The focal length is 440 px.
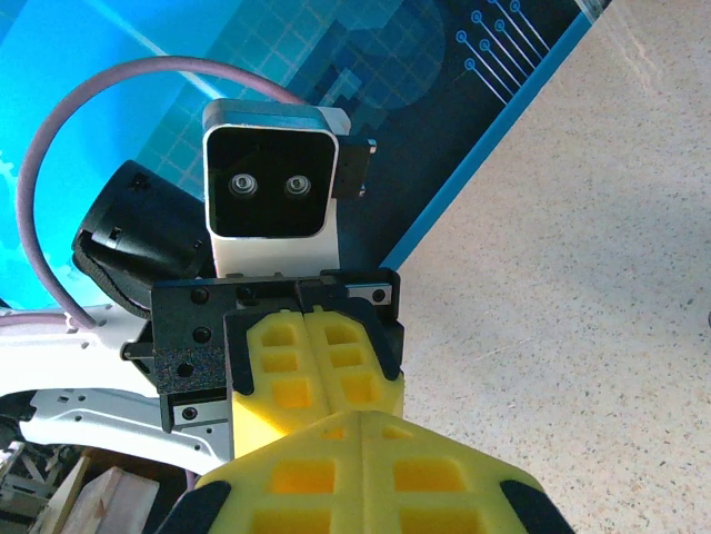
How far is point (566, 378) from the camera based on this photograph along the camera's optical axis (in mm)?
377

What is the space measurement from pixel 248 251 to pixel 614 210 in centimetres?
40.2

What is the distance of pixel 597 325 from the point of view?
1.252ft

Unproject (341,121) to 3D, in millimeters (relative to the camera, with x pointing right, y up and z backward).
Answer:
(-6, 54, -156)

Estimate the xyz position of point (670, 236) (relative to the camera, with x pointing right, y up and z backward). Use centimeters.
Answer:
(27.2, 3.0, -37.3)

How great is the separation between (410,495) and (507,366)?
1.330 ft

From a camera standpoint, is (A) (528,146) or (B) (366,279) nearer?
(B) (366,279)

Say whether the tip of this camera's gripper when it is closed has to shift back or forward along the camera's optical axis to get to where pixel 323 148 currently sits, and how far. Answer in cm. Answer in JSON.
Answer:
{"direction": "forward", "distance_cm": 4.8}

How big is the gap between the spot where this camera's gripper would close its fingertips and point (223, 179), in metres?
0.090

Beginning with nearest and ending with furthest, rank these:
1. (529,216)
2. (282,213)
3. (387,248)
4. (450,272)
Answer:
(282,213) < (529,216) < (450,272) < (387,248)

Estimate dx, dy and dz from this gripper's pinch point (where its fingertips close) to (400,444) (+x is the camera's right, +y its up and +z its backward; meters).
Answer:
(0.006, 0.005, 0.019)

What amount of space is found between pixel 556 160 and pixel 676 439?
360 millimetres

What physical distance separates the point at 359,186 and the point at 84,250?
14.0 cm

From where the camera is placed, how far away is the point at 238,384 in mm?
118

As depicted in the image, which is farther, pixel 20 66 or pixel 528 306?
pixel 20 66

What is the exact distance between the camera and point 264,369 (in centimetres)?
12.7

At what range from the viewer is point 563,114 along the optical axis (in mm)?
586

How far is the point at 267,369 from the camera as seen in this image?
0.419 ft

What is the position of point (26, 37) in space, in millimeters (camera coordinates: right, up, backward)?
(-414, 292, -539)

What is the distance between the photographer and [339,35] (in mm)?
636

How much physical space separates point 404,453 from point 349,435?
0.037 feet

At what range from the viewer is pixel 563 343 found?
0.398 meters

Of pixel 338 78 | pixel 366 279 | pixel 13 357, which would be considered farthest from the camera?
pixel 338 78

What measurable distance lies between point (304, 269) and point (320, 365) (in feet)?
0.217

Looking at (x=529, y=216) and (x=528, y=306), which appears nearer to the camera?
(x=528, y=306)

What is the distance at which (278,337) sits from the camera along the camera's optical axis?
0.460 feet

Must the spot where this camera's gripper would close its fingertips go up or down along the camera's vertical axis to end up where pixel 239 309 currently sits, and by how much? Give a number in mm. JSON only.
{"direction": "up", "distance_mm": 22}
